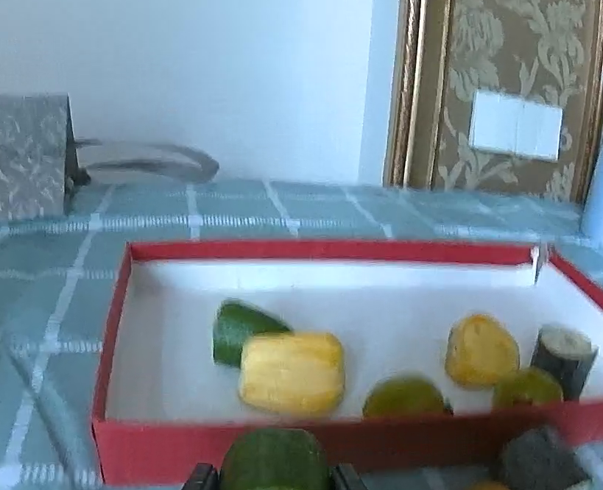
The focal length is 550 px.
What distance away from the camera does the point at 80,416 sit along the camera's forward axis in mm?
232

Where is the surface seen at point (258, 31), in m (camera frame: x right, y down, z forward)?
(-0.059, -0.321, 0.779)

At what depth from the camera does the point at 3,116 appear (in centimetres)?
45.1

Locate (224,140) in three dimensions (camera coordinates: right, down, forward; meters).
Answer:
(-0.114, -0.160, 0.818)

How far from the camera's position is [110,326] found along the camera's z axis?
256 mm

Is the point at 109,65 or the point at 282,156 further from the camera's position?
the point at 282,156

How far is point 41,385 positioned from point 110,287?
4.75 inches

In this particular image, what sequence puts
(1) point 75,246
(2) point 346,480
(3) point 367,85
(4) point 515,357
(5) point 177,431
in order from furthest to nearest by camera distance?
(3) point 367,85 → (1) point 75,246 → (4) point 515,357 → (5) point 177,431 → (2) point 346,480

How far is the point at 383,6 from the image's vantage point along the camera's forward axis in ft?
2.52

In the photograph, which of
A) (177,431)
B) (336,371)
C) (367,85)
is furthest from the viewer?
(367,85)

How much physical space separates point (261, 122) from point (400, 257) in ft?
1.61

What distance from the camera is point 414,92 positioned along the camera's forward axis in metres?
0.76

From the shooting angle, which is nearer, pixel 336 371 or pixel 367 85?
pixel 336 371

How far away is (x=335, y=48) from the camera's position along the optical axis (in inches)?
32.05

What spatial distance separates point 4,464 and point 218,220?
1.126ft

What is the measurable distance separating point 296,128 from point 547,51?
42.9 centimetres

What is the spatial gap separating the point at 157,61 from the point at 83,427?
64.7 cm

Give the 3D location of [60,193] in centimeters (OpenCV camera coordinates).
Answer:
(-22.2, -5.4, 47.9)

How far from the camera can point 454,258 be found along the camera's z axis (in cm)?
40.5

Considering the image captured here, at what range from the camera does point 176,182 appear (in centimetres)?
63.6

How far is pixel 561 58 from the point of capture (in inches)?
31.69

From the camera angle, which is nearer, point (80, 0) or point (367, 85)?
point (80, 0)

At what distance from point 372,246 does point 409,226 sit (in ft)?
0.58
